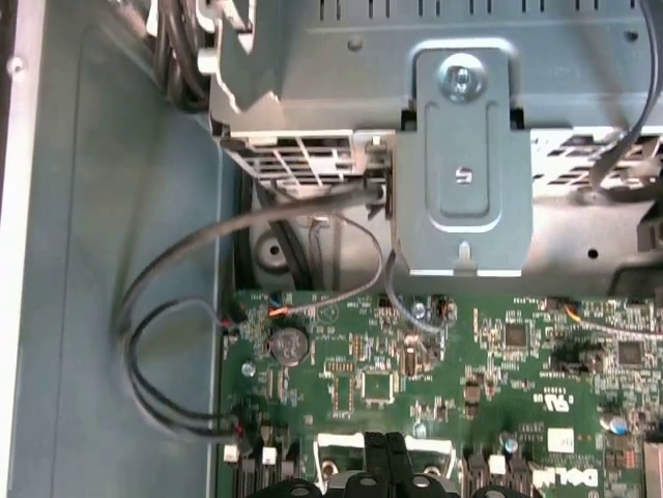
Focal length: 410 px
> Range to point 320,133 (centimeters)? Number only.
15.5
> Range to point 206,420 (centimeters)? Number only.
17.2
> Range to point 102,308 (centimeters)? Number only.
13.2
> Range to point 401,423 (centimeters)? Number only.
21.5
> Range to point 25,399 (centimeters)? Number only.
10.3
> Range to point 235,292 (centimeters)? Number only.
22.8
